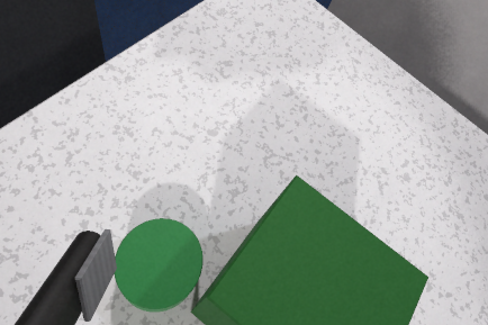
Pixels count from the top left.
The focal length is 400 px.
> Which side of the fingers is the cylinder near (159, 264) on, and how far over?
6.6 cm to the left
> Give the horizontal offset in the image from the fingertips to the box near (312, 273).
0.7 cm to the right
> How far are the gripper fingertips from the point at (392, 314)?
8.3 cm
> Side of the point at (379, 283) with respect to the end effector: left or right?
Right
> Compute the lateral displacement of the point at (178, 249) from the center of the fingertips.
5.8 cm to the left
